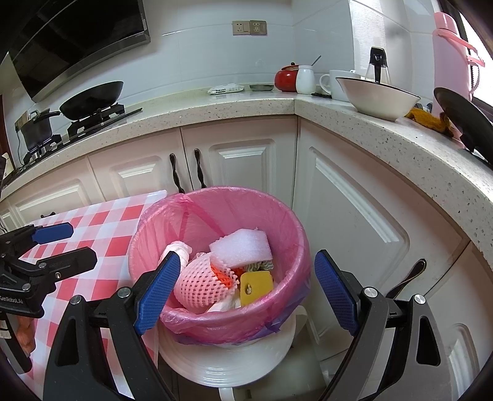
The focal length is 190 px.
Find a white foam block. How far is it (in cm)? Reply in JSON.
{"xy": [241, 248], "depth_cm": 28.1}
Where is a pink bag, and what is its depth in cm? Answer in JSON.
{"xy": [286, 228], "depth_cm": 27.0}
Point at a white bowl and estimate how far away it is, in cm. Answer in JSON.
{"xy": [376, 97], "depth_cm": 18.4}
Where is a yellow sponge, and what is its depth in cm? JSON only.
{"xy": [256, 287], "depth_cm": 27.5}
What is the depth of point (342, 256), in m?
0.33
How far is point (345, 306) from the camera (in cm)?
6.9
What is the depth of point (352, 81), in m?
0.20
